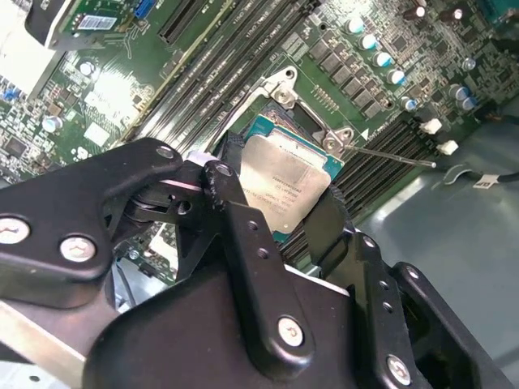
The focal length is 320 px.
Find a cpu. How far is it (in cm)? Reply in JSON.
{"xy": [285, 183], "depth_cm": 14.5}
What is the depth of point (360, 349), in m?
0.075
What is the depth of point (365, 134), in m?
0.220
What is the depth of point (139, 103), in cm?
20.7
